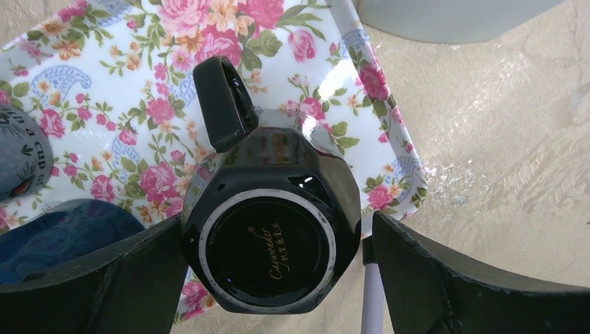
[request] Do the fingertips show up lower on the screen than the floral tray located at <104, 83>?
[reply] Yes.
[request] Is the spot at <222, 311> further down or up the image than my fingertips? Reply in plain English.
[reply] In the image, the spot at <222, 311> appears further down.
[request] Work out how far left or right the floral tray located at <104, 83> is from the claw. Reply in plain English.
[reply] Roughly 4.7 inches to the left for the floral tray located at <104, 83>.
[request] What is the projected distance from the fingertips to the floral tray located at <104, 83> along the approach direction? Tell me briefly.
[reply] Close to 3.6 inches.
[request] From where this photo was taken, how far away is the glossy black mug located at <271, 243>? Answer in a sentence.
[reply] The depth is 4.1 inches.
